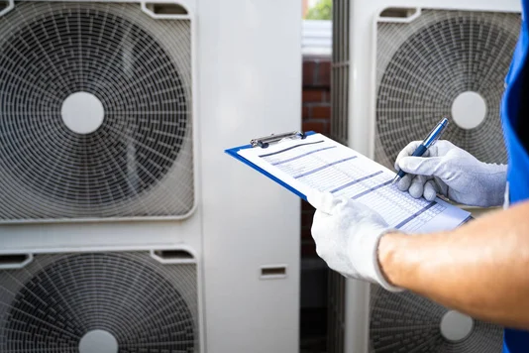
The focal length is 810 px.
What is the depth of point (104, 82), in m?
1.32
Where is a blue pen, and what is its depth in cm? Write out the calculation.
Position in the image: (425, 145)
Edge pixels: (392, 182), (447, 119)
Apparent span = √((447 - 392)² + (182 - 119)²) = 84 px
Actual span ≈ 12.2 cm
Depth = focal length × actual span / apparent span = 810 × 12.2 / 84 = 117.6 cm
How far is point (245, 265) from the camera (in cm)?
143.7
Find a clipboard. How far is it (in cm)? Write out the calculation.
Position in the image: (356, 182)
Edge pixels: (227, 149), (465, 222)
Apparent span = √((465 - 227)² + (222 - 149)²) = 249 px
Actual span ≈ 34.1 cm
Depth = focal length × actual span / apparent span = 810 × 34.1 / 249 = 110.9 cm
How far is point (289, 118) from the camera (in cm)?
141.5
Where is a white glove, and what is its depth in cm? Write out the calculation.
Position in the image: (451, 176)
Edge pixels: (394, 163), (504, 187)
Apparent span = √((504 - 394)² + (187 - 163)²) = 113 px
Actual span ≈ 16.3 cm
Depth = focal length × actual span / apparent span = 810 × 16.3 / 113 = 116.8 cm
